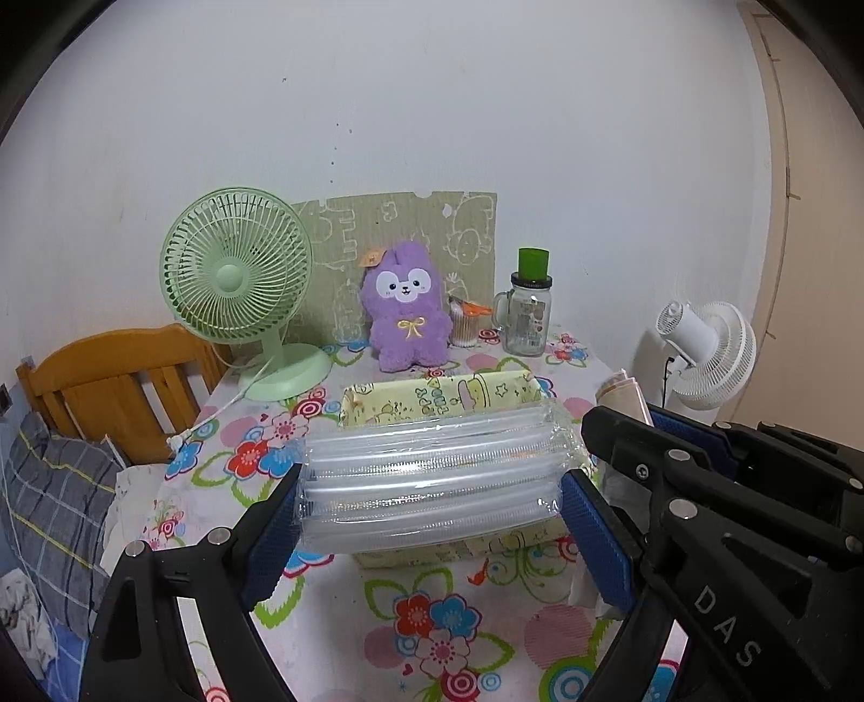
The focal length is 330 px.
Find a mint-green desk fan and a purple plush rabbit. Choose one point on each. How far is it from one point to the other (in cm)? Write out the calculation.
Mint-green desk fan: pixel (235, 267), depth: about 32.6 cm
Purple plush rabbit: pixel (400, 293), depth: about 51.5 cm
Difference across the image: about 18.0 cm
Depth difference = 51.5 - 32.6 = 18.9 cm
Total distance = sqrt(difference across the image^2 + depth difference^2) = sqrt(18.0^2 + 18.9^2) = 26.1 cm
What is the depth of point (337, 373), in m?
0.538
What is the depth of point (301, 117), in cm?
40.8
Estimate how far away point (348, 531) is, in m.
0.099
